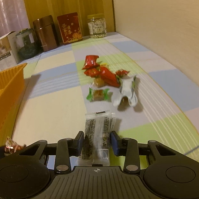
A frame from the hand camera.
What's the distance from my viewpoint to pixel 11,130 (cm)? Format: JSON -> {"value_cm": 20.3}
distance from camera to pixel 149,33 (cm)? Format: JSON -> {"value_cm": 38.2}
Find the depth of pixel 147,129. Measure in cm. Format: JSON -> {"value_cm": 17.7}
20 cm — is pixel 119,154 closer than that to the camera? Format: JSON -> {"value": true}
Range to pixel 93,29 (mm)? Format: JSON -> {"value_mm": 555}
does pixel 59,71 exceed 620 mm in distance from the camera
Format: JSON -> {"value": false}
